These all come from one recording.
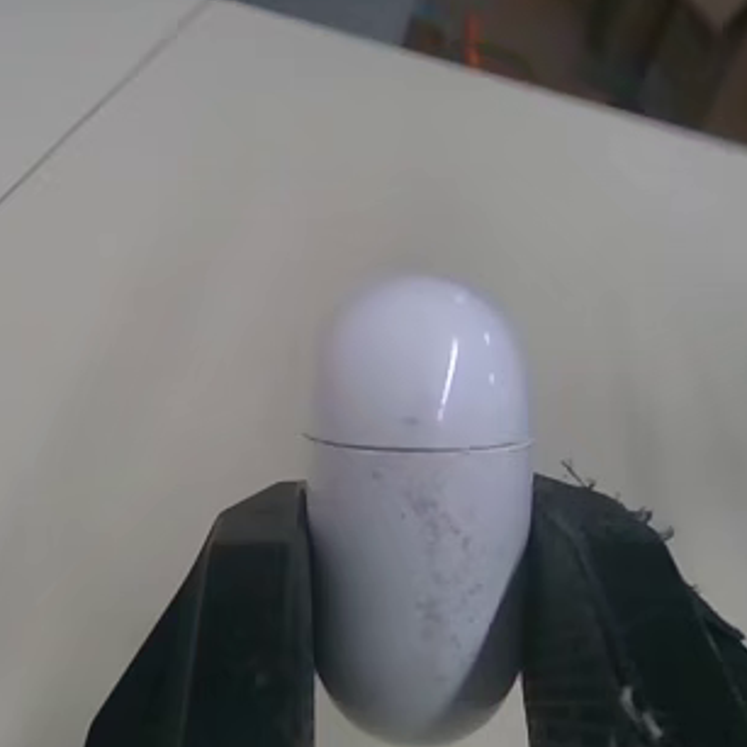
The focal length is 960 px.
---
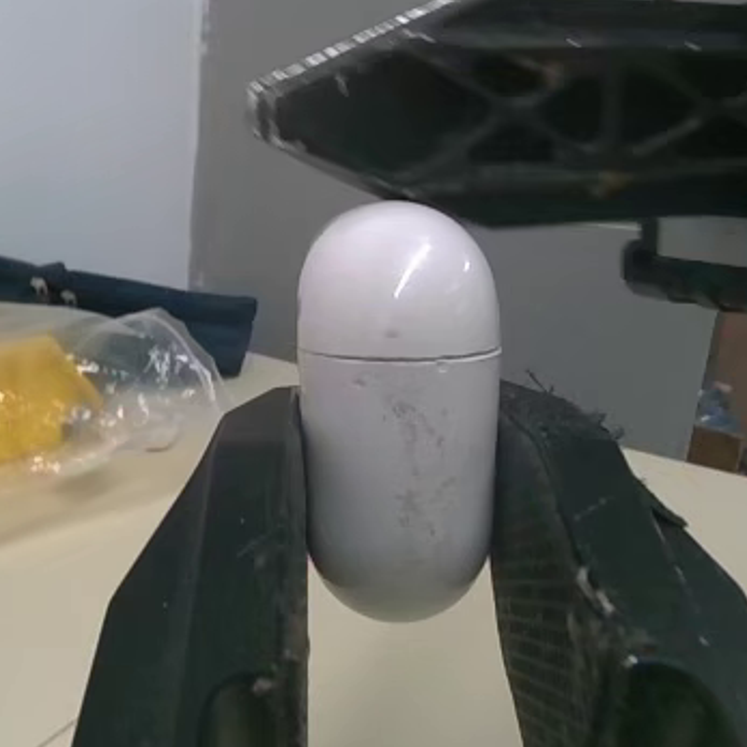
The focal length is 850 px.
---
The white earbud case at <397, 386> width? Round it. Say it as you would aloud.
Two centimetres.

